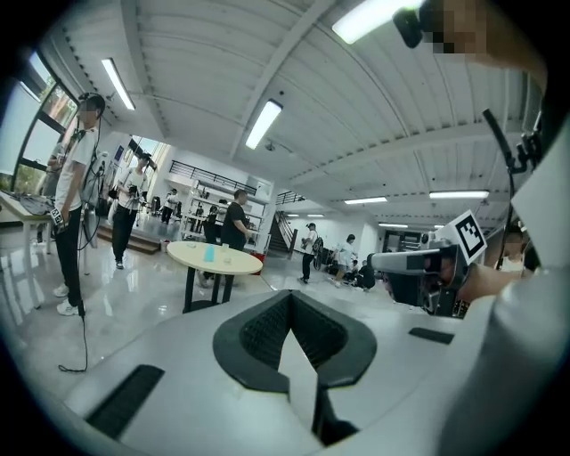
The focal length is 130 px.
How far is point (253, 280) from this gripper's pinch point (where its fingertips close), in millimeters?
3012

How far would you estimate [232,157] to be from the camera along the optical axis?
3032mm

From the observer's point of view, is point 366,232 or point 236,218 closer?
point 236,218

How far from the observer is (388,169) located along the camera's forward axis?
2207 mm

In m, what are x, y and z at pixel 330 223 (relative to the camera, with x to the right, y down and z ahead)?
(1.981, -0.114, 5.995)

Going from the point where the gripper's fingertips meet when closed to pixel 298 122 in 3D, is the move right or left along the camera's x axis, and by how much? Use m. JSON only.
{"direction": "right", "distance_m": 0.168}

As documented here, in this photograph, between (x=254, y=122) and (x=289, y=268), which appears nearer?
(x=254, y=122)

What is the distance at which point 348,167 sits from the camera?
2427 mm

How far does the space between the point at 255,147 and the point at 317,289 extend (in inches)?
137.03

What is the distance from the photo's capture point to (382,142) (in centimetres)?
165.7

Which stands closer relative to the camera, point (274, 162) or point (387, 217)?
point (274, 162)

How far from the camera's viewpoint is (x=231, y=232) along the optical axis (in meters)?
1.943

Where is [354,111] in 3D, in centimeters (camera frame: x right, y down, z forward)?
(88.0, -150.7, 133.0)

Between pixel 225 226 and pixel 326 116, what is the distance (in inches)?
87.21

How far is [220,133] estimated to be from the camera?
7.793 ft

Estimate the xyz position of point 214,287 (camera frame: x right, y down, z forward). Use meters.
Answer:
(-0.937, 0.777, 1.503)

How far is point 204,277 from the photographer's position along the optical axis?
1.821m

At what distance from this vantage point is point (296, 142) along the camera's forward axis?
2.329 meters

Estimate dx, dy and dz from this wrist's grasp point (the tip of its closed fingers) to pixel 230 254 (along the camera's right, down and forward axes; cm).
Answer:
(-67.9, 27.2, 137.2)

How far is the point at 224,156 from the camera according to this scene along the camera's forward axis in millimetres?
3194

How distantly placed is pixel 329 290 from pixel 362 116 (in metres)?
3.691

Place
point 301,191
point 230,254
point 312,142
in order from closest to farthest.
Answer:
point 230,254 < point 312,142 < point 301,191

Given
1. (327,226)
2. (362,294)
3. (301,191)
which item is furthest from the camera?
(327,226)

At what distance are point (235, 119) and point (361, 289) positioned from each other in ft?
17.658

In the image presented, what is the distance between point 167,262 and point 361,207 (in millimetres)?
6048

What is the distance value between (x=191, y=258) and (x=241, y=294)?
1461 mm

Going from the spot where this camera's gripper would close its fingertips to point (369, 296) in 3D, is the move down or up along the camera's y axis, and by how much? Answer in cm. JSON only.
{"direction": "down", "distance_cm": 193.5}
